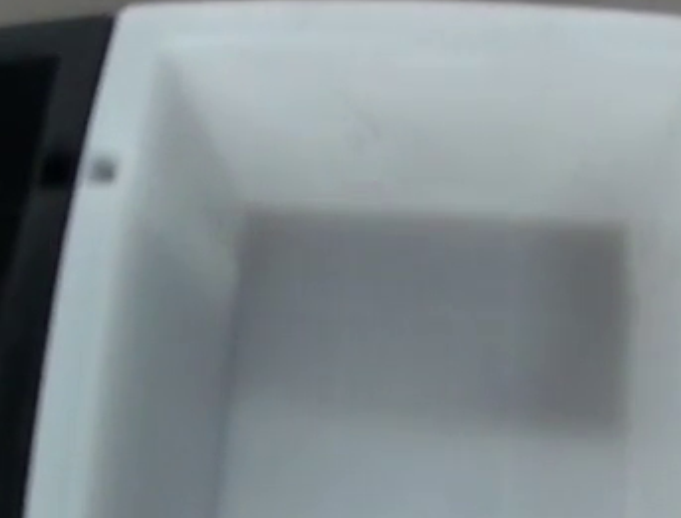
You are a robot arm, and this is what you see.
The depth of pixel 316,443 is 19.7 cm.
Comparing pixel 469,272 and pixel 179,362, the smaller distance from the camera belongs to pixel 179,362.
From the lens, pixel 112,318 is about 13.4 cm away.
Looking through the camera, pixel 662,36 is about 13.7 cm away.
